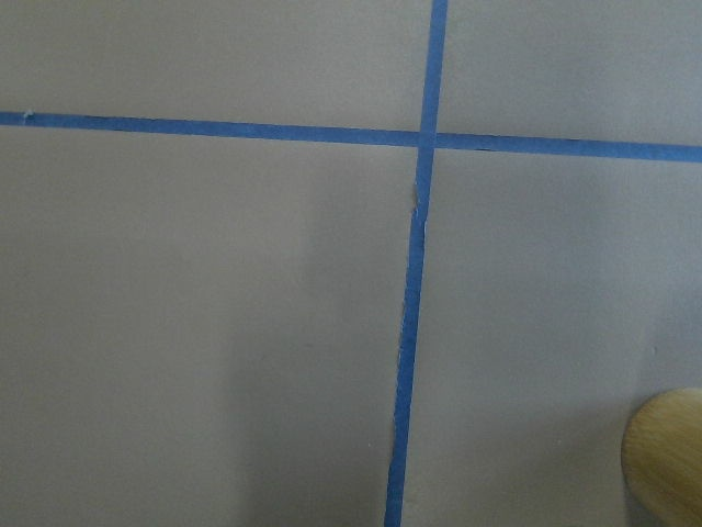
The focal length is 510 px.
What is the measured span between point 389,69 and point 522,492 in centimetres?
27.9

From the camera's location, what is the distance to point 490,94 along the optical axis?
0.325 meters

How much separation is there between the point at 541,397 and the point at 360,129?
0.670 feet

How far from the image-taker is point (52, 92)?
1.193ft

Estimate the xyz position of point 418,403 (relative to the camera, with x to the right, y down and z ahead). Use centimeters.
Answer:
(4.1, 8.9, 31.7)

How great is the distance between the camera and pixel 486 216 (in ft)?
1.051

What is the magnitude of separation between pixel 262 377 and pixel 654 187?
0.893 feet

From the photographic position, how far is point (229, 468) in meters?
0.329

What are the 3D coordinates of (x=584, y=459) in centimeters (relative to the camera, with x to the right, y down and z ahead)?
(13.9, 11.8, 30.3)

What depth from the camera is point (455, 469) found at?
1.023 ft

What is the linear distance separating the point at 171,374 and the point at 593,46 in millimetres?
346

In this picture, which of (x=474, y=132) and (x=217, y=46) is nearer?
(x=474, y=132)

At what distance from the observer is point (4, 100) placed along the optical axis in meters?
0.368

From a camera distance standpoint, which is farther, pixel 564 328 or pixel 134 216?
pixel 134 216

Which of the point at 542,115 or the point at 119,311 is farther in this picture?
the point at 119,311

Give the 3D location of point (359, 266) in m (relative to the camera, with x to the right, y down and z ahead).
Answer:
(0.004, 0.003, 0.328)

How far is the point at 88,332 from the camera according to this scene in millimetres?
347

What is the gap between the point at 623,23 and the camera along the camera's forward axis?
0.319 m

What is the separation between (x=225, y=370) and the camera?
1.095ft

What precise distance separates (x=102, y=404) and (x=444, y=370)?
0.753ft

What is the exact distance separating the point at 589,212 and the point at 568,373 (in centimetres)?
10.0
